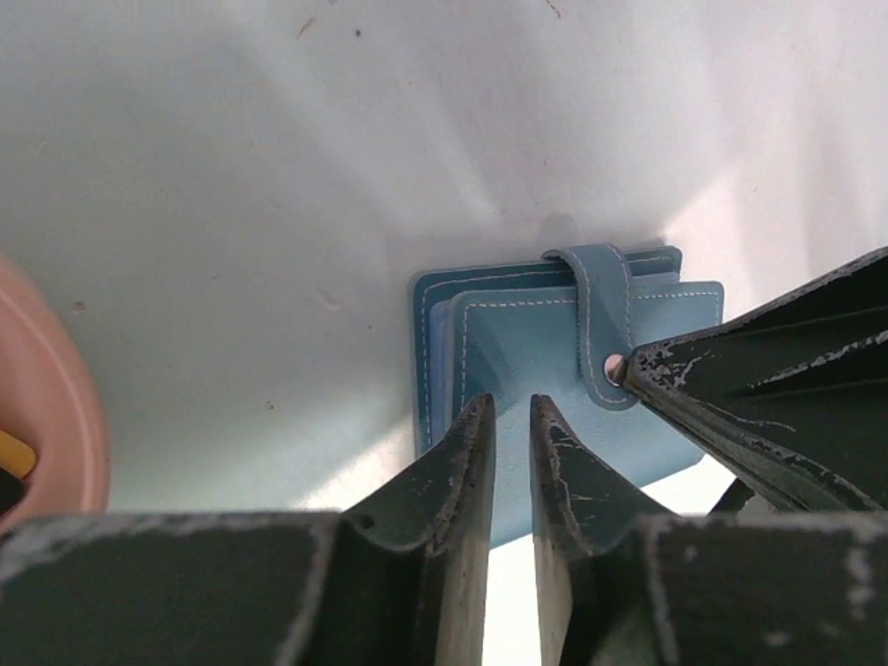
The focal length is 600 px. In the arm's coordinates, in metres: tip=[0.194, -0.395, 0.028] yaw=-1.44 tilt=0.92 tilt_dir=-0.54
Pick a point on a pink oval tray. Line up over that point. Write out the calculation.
Pink oval tray: at (4, 366)
Where the gripper would land: (466, 389)
Offset right in the picture ≈ -0.095 m
Offset up in the picture ≈ 0.025 m
Picture right, in the arm's axes = (cos(yaw), sin(yaw)) = (cos(-1.44), sin(-1.44)) = (0.130, -0.991)
Picture up, in the arm's axes = (-sin(yaw), cos(yaw)) = (0.991, 0.130)
Move = offset right × picture right + offset up × picture up = -0.095 × (0.130, -0.991) + 0.025 × (0.991, 0.130) = (0.012, 0.097) m
New position = tip + move = (0.194, -0.395) + (0.012, 0.097) = (0.206, -0.298) m
Length of the move = √(0.012² + 0.097²) = 0.098 m
Lined up before moving (within 0.02 m)? 0.098 ≥ 0.02, so no
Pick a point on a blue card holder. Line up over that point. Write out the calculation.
Blue card holder: at (523, 325)
Where the gripper would land: (466, 389)
Offset right in the picture ≈ 0.007 m
Offset up in the picture ≈ 0.019 m
Picture right, in the arm's axes = (cos(yaw), sin(yaw)) = (cos(-1.44), sin(-1.44)) = (0.130, -0.991)
Picture up, in the arm's axes = (-sin(yaw), cos(yaw)) = (0.991, 0.130)
Move = offset right × picture right + offset up × picture up = 0.007 × (0.130, -0.991) + 0.019 × (0.991, 0.130) = (0.020, -0.004) m
New position = tip + move = (0.194, -0.395) + (0.020, -0.004) = (0.214, -0.399) m
Length of the move = √(0.020² + (-0.004)²) = 0.02040 m
Lined up before moving (within 0.02 m)? 0.02040 ≥ 0.02, so no
